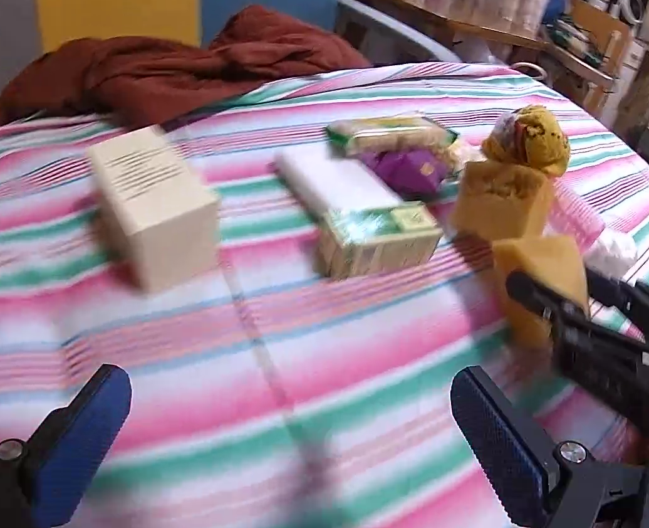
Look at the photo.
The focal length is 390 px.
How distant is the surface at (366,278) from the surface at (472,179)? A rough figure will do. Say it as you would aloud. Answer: one hundred seventeen millimetres
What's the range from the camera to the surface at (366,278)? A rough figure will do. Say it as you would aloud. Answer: two hundred forty millimetres
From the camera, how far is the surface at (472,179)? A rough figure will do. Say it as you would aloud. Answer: two hundred seventy-two millimetres
